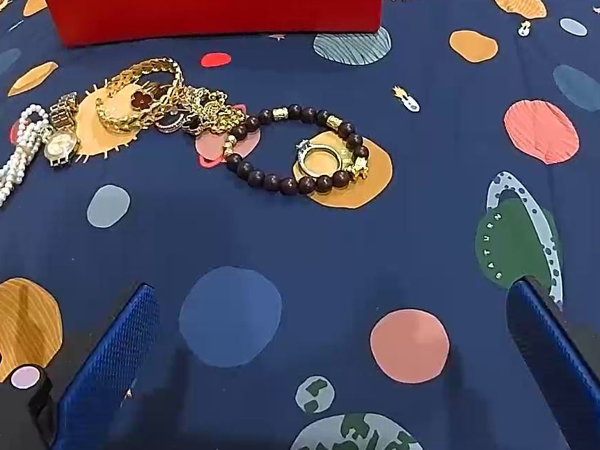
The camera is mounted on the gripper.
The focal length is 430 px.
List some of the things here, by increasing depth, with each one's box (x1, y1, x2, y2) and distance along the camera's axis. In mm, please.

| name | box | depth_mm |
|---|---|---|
| gold wristwatch | [44, 93, 79, 167] | 210 |
| gold bracelet | [95, 58, 184, 133] | 233 |

